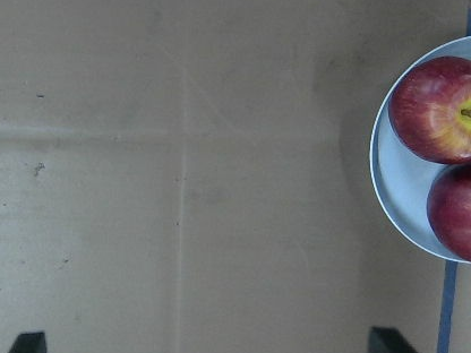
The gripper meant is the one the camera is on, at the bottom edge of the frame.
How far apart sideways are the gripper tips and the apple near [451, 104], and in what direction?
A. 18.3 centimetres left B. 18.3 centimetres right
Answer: B
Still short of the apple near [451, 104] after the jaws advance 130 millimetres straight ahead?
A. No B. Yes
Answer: B
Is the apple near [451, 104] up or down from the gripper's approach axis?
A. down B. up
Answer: B
